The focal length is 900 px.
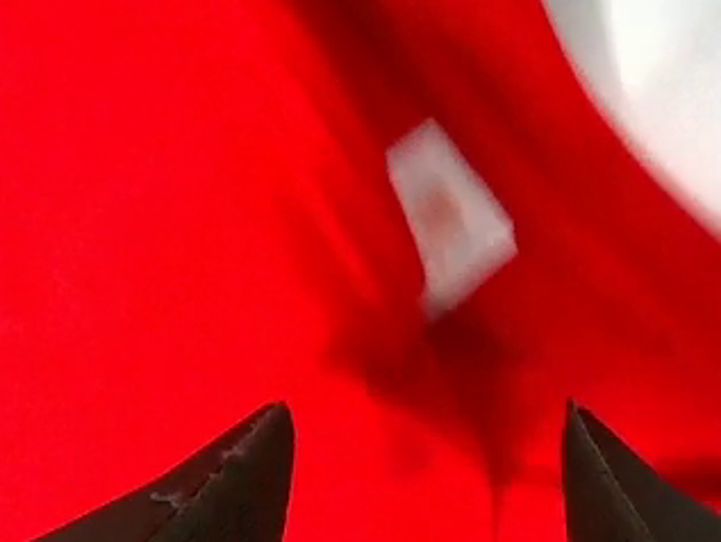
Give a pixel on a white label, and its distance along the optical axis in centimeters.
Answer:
(451, 217), 15.9 centimeters

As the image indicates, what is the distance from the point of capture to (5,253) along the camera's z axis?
0.623 ft

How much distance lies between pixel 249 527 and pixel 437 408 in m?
0.061

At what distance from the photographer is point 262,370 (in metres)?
0.180

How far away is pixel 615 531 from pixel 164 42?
0.116 m

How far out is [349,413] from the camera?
0.586ft

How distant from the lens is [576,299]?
0.155 metres

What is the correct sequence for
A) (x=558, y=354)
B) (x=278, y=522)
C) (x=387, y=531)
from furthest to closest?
(x=387, y=531) > (x=558, y=354) > (x=278, y=522)

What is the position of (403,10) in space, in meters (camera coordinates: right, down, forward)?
(0.007, -0.042, 0.145)

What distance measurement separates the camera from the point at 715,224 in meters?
0.150

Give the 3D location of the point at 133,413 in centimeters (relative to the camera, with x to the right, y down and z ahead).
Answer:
(-4.8, 3.0, 19.4)

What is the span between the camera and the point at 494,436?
17.0 centimetres

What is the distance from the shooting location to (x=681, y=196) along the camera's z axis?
0.149 meters

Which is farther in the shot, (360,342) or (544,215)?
(360,342)

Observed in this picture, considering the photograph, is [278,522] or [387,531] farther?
[387,531]

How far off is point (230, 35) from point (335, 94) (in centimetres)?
2.0

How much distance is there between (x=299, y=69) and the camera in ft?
0.504

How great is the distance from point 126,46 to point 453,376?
0.277ft
